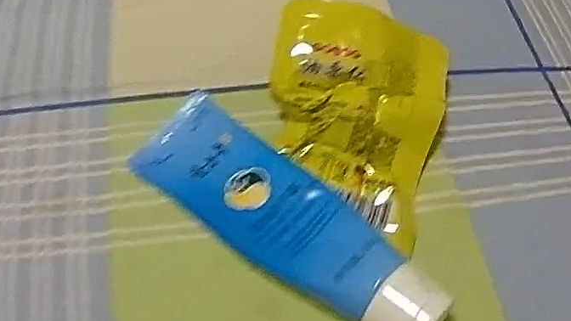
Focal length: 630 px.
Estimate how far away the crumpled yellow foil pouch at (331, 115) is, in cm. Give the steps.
Real size ≈ 7.3 cm
Endpoints: (273, 102), (438, 141)
Apparent size = √((438 - 273)² + (141 - 102)²) = 170 px
Depth = focal length × real size / apparent size = 630 × 7.3 / 170 = 27.1 cm
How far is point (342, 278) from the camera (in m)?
0.216
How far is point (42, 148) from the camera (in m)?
0.262
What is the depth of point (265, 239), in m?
0.234
